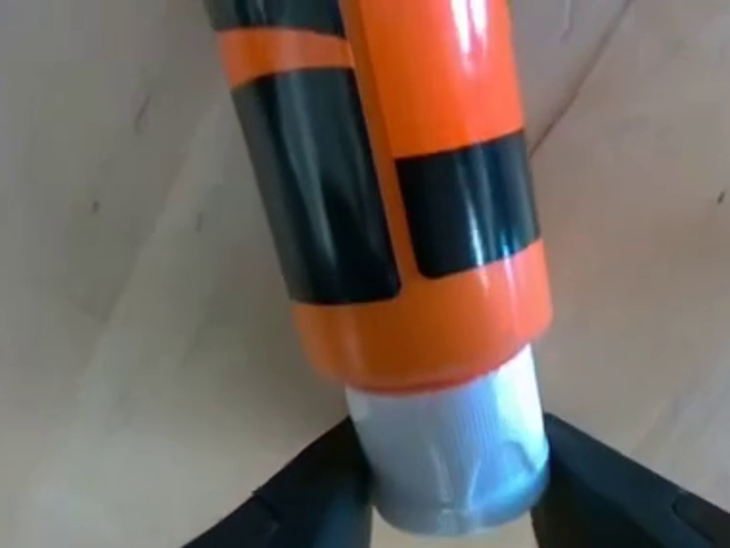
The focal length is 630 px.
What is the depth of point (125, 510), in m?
0.111
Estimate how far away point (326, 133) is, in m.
0.066
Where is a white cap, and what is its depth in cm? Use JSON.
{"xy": [455, 439], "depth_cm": 8.0}
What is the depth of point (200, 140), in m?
0.092
